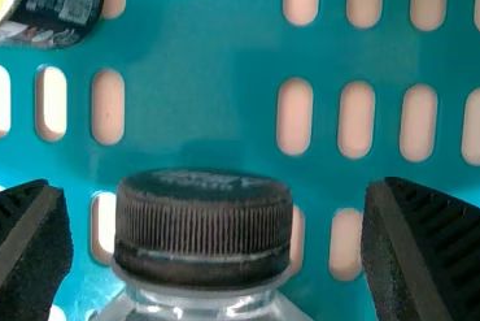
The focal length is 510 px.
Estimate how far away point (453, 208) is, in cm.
10.5
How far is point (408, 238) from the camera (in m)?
0.097
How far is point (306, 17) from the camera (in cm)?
14.7
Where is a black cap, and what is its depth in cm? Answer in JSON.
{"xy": [193, 228], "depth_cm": 9.7}
